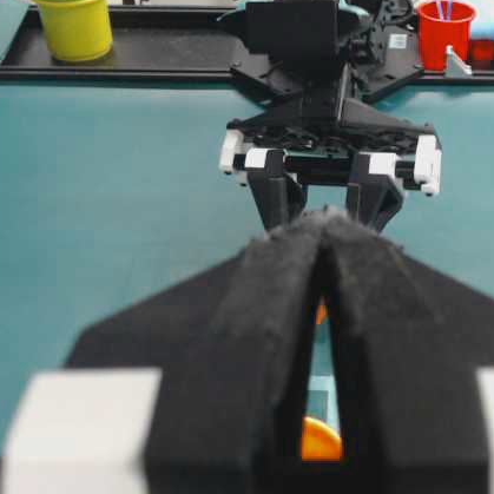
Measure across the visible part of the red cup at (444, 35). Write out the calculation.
Actual size ≈ 5.5 cm
Opposite edges: (417, 35), (469, 35)
Size in pixels = 469 - 417 = 52 px
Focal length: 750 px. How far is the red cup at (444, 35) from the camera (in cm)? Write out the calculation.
Depth = focal length × actual size / size in pixels = 750 × 5.5 / 52 = 79.3 cm
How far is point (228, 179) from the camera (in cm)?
65.0
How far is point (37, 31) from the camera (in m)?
0.871
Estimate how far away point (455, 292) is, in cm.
7.5
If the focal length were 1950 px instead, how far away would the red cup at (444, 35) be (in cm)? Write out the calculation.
Depth = focal length × actual size / size in pixels = 1950 × 5.5 / 52 = 206.2 cm
